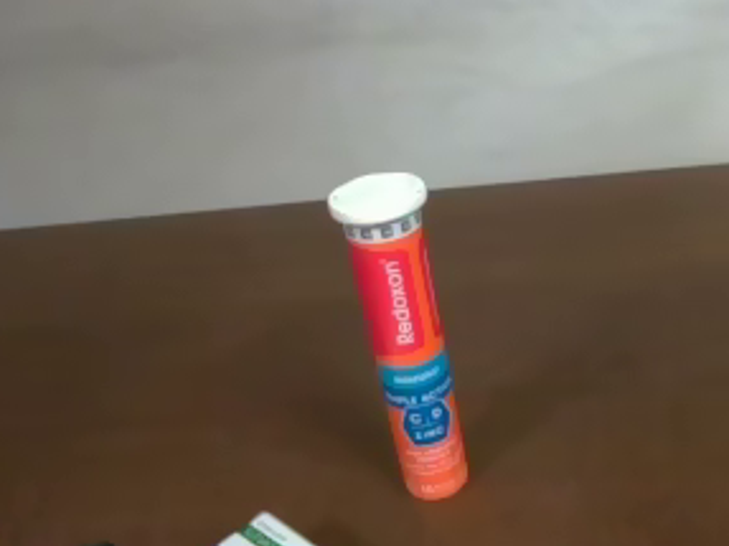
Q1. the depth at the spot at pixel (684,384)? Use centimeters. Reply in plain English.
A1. That's 37.0 centimetres.

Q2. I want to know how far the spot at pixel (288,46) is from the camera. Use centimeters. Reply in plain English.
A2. Looks like 60.4 centimetres.

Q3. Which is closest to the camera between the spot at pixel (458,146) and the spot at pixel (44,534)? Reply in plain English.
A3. That would be the spot at pixel (44,534).

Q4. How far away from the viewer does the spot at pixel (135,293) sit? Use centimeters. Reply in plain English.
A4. Depth: 57.2 centimetres.

